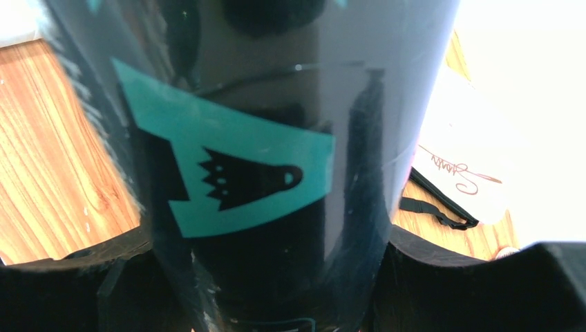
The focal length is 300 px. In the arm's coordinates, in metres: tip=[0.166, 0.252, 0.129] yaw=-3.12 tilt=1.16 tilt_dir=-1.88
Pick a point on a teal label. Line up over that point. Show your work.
Teal label: at (235, 176)
Where the gripper would land: (201, 207)
Offset right in the image ≈ -0.062 m (measured parallel to the ground, though from here the point appears right of the landing spot)
Offset up in the image ≈ -0.002 m
Image right, in the arm's axes = (cos(yaw), sin(yaw)) = (cos(-3.12), sin(-3.12)) = (-1.000, -0.022)
Image up, in the arm's axes = (-sin(yaw), cos(yaw)) = (0.022, -1.000)
Move = offset right * image right + offset up * image up = -0.062 * (-1.000, -0.022) + (-0.002) * (0.022, -1.000) = (0.062, 0.003) m
New position = tip + move = (0.166, 0.252) + (0.062, 0.003) = (0.228, 0.255) m
Distance to move = sqrt(0.062^2 + 0.003^2) = 0.062 m
Lined up before the move (within 0.02 m)? 0.062 >= 0.02, so no
